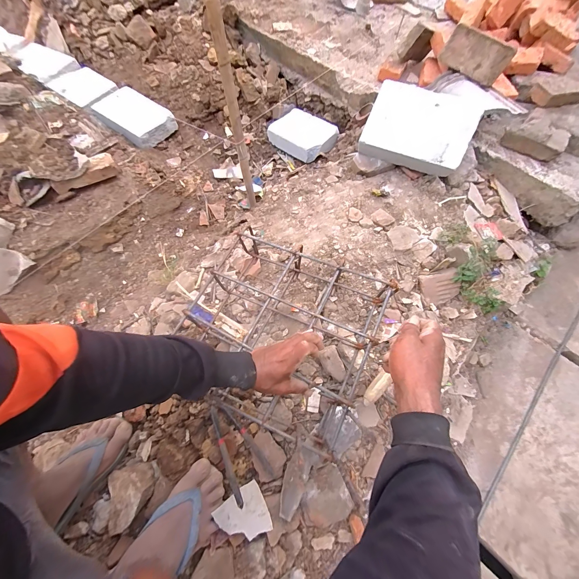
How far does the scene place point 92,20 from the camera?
1.280 m

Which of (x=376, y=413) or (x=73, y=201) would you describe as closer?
(x=376, y=413)

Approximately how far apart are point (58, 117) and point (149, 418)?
4.191 ft

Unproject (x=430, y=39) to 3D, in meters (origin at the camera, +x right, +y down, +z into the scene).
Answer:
(0.558, -0.990, 1.024)

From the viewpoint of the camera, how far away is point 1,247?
87.1cm

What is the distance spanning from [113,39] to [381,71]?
1337 millimetres

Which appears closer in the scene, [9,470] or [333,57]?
[9,470]

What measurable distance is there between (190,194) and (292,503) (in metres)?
1.121

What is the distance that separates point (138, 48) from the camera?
4.188 feet

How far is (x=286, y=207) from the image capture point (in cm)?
89.8

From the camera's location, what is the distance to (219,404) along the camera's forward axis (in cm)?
58.3

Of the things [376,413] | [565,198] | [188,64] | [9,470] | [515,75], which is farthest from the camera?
[188,64]

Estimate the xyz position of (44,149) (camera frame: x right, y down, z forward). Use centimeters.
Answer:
(-90.2, -51.6, 94.8)

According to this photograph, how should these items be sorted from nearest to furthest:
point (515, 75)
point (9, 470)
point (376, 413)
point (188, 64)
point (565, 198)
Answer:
1. point (9, 470)
2. point (376, 413)
3. point (565, 198)
4. point (515, 75)
5. point (188, 64)

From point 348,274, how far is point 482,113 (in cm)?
67.3

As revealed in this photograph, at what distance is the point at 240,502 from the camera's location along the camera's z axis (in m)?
0.466

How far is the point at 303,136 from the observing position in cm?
119.0

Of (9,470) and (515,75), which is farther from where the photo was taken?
(515,75)

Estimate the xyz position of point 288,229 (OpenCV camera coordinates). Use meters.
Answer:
(-0.003, -0.198, 0.845)

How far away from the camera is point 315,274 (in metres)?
0.711

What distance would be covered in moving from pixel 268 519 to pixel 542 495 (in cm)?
71.7

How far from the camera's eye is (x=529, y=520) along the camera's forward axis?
2.118 ft

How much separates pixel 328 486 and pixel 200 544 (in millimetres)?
265
